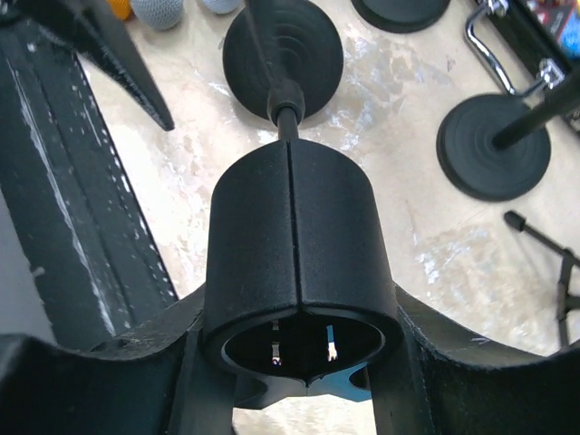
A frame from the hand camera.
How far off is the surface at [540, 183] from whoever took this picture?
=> 0.380 m.
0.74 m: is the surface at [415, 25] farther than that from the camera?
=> Nope.
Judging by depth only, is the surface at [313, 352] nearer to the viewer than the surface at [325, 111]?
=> Yep.
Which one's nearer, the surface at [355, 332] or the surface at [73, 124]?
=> The surface at [355, 332].
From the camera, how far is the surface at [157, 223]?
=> 0.384 m.
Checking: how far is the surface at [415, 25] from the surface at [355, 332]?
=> 0.393 m.
